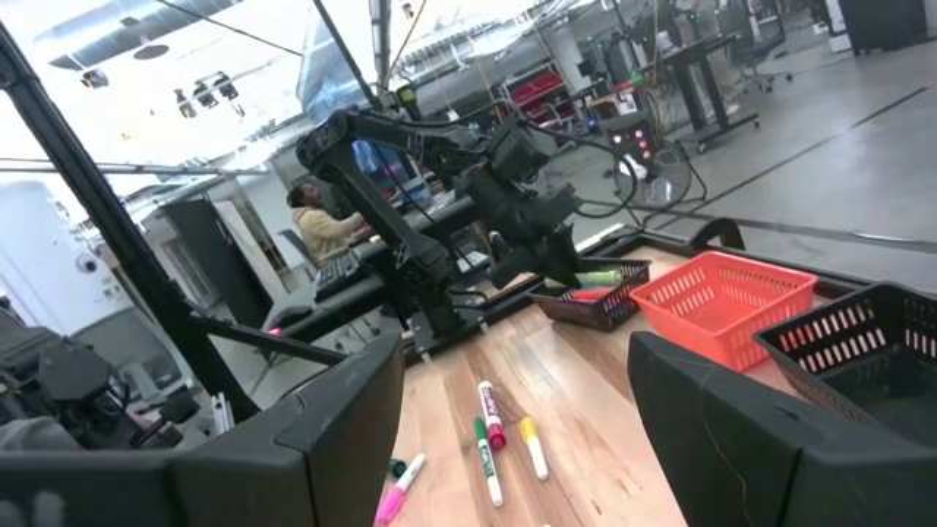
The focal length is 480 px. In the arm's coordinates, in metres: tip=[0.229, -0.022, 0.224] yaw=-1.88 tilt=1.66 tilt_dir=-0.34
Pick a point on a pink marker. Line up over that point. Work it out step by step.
Pink marker: pixel (391, 504)
Going straight down, the gripper lands: below the image
Error right in the image ≈ -0.198 m
Error up in the image ≈ 0.288 m
Image right, in the arm's axes = (cos(yaw), sin(yaw)) = (cos(-1.88), sin(-1.88)) = (-0.304, -0.953)
Image up, in the arm's axes = (-sin(yaw), cos(yaw)) = (0.953, -0.304)
Move = error right * image right + error up * image up = -0.198 * (-0.304, -0.953) + 0.288 * (0.953, -0.304) = (0.335, 0.101) m
Target = tip + move = (0.229, -0.022) + (0.335, 0.101) = (0.564, 0.079) m
Distance to move = sqrt(0.335^2 + 0.101^2) = 0.350 m
Lined up before the move (within 0.02 m)? 0.350 >= 0.02, so no
